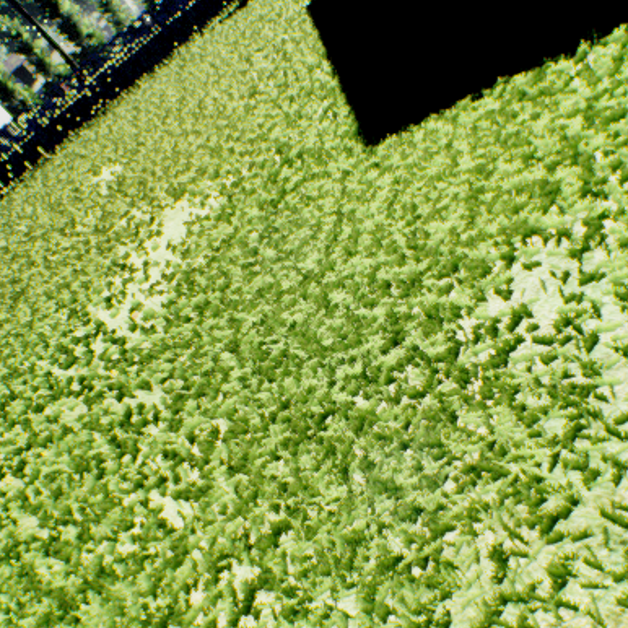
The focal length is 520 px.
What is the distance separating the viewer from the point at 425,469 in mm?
2252

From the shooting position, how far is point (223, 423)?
11.4 feet

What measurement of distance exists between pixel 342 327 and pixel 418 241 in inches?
31.5

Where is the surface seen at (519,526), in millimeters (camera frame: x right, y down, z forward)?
(805, 829, 1945)

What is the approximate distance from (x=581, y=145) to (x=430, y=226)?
3.39 feet

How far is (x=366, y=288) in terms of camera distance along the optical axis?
3614mm

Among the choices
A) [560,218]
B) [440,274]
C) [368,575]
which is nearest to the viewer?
[368,575]

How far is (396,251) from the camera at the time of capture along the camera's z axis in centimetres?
366

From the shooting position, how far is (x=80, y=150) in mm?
17076

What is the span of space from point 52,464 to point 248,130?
17.7 ft

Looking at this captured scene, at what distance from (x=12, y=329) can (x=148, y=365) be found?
434cm

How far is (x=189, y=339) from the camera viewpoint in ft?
14.6

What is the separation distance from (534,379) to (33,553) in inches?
137

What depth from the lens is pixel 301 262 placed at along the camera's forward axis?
4.28 metres

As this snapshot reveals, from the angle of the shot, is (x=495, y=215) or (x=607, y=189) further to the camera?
(x=495, y=215)

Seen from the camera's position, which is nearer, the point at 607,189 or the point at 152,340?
the point at 607,189

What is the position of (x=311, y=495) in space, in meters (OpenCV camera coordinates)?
(-0.01, 0.92, 2.57)

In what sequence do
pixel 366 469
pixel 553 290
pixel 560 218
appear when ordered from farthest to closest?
1. pixel 560 218
2. pixel 553 290
3. pixel 366 469

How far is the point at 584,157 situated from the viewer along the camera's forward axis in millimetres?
3186

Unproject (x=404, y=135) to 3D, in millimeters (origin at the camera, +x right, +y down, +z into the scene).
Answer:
(829, -1599, 4787)

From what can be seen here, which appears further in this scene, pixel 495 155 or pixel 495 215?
pixel 495 155

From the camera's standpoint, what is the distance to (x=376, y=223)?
159 inches

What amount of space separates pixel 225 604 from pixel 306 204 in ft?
11.6
